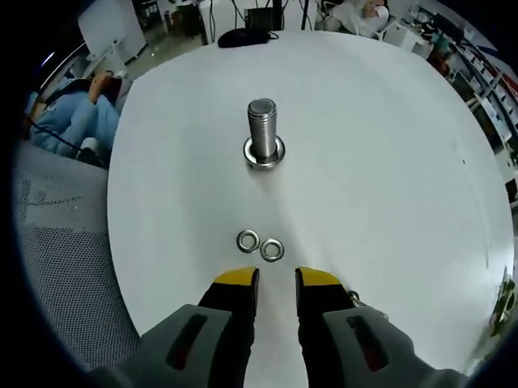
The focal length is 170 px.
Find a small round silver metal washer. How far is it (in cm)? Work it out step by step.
Location: (247, 232)
Edge pixels: (239, 233), (256, 249)
Span in the image = √((256 − 239)² + (249 − 233)²) = 23 px
Actual span ≈ 1.9 cm
Depth = focal length × actual span ÷ span in the image = 170 × 1.9 ÷ 23 = 14.0 cm
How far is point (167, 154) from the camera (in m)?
0.165
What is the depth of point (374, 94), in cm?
20.4
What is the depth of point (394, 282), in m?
0.120
